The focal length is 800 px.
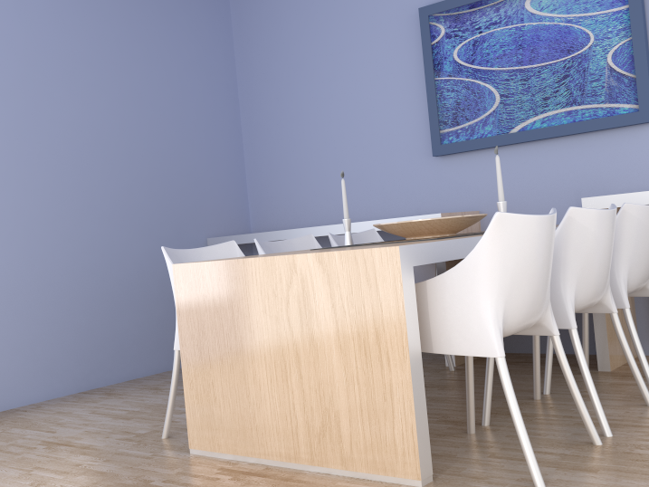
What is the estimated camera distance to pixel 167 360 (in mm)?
5165

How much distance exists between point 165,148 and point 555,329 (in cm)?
327

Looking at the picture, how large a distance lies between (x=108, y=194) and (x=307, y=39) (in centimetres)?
174

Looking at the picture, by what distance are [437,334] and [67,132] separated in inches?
118

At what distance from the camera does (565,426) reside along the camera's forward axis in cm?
298

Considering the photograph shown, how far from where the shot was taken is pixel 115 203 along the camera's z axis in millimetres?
4923

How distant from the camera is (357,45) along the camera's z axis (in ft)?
17.2

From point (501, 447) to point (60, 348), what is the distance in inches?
109

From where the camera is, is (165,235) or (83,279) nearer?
(83,279)

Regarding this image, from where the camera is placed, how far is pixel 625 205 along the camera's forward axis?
10.9 ft

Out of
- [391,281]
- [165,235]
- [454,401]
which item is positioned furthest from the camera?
[165,235]

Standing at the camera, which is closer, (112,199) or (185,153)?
(112,199)

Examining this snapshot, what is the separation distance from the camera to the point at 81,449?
3.22 m

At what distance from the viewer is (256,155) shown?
19.1 feet

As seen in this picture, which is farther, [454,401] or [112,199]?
[112,199]

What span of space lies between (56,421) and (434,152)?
103 inches

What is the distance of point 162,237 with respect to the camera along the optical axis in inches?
205

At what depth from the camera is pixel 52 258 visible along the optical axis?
14.9ft

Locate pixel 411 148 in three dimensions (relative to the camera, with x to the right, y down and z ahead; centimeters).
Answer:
(54, -59, 505)

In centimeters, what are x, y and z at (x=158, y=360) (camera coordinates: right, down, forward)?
(-106, 75, 511)

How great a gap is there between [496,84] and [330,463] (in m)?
2.74

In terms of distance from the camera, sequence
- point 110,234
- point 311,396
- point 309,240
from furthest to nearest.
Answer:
point 110,234 → point 309,240 → point 311,396

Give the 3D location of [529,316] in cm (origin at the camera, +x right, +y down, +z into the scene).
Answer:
(64, 23, 255)
